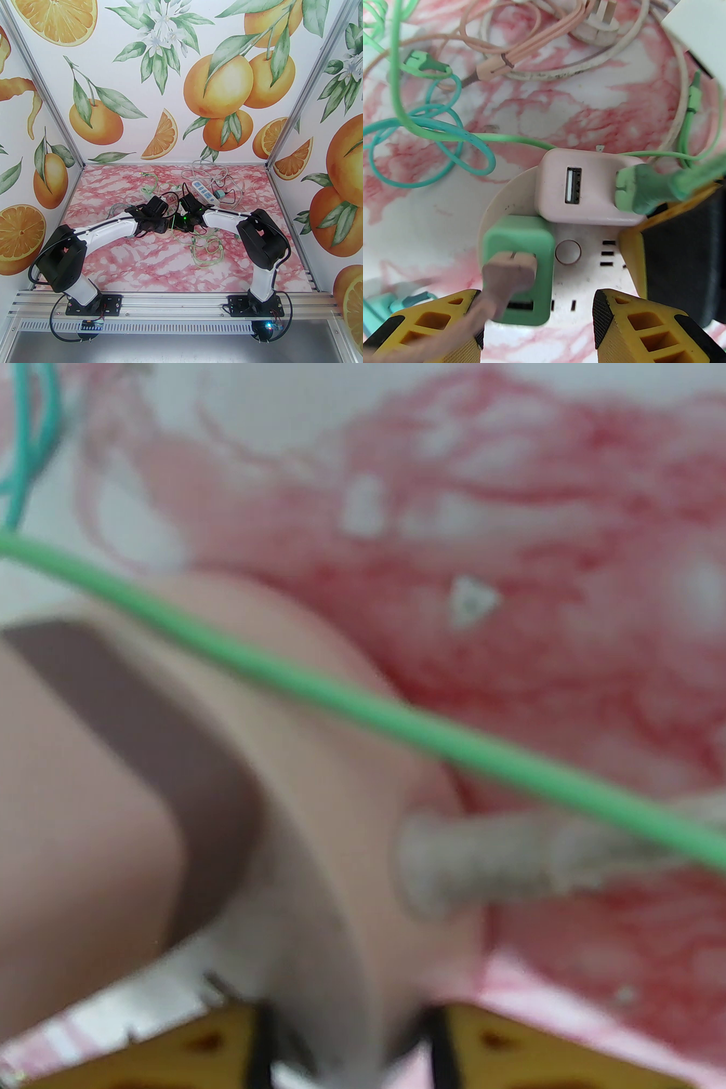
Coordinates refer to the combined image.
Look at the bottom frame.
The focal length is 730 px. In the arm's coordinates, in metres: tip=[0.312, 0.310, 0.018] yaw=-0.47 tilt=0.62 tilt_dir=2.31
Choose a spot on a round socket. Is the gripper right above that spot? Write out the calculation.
Round socket: at (337, 832)
Spot straight below the gripper: (376, 1045)
Offset right in the image ≈ -0.002 m
Offset up in the image ≈ 0.035 m
Image right, in the arm's axes = (cos(yaw), sin(yaw)) = (cos(-0.47), sin(-0.47)) = (0.892, -0.453)
Image up, in the arm's axes = (-sin(yaw), cos(yaw)) = (0.453, 0.892)
Move = offset right × image right + offset up × image up = -0.002 × (0.892, -0.453) + 0.035 × (0.453, 0.892) = (0.014, 0.032) m
New position = tip + move = (0.312, 0.310) + (0.014, 0.032) = (0.326, 0.342) m
Distance to move = √(0.014² + 0.032²) = 0.035 m
Lined up (within 0.02 m)? 0.035 ≥ 0.02, so no
